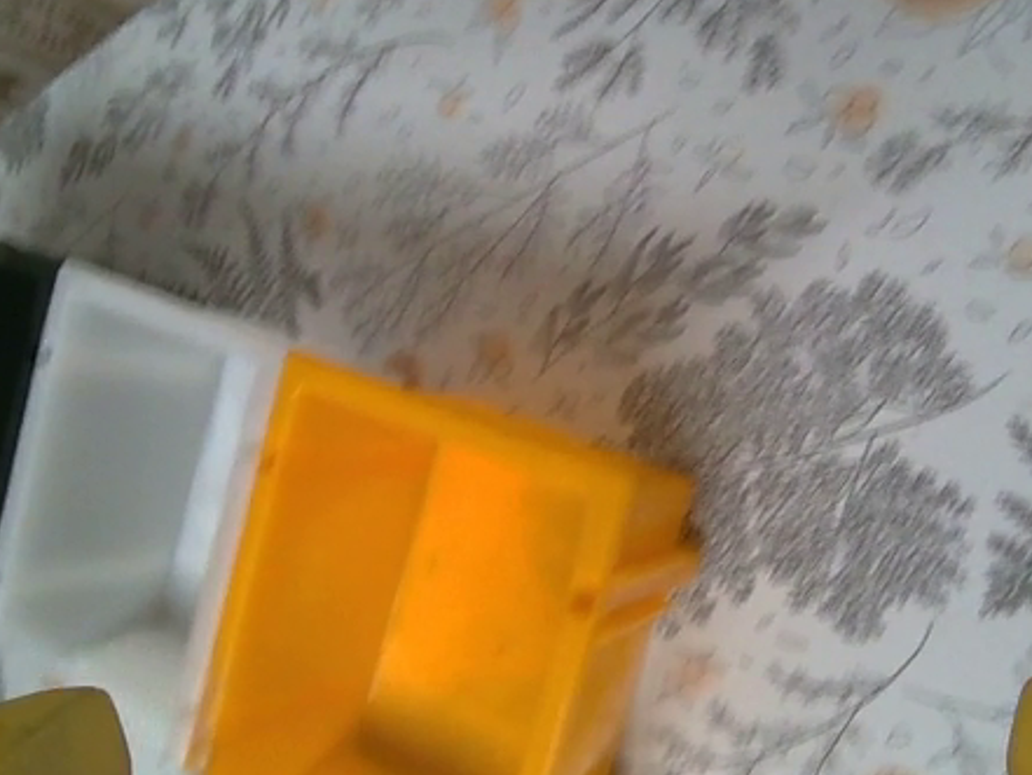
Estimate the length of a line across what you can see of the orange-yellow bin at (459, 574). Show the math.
Real size ≈ 12.9 cm
Edge pixels: (227, 601), (623, 720)
Size in the image = √((623 − 227)² + (720 − 601)²) = 413 px
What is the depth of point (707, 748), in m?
0.289
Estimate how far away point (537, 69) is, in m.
0.333
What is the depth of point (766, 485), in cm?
28.5
